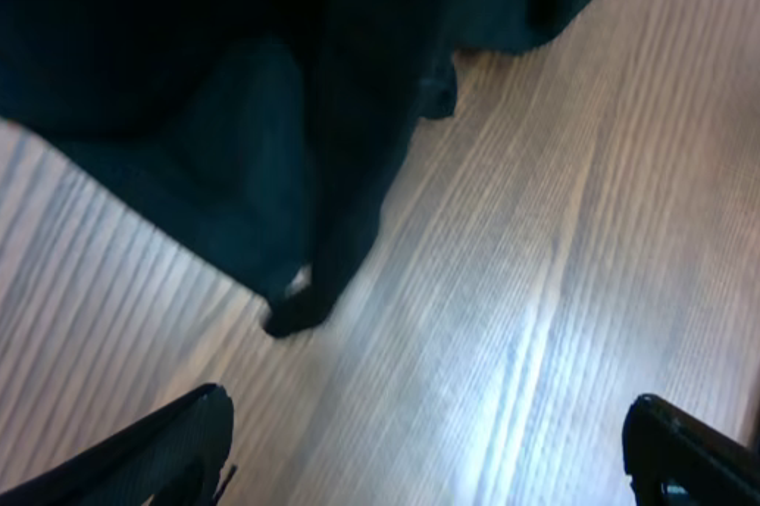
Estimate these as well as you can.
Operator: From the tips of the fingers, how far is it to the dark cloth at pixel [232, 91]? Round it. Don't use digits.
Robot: twenty-one centimetres
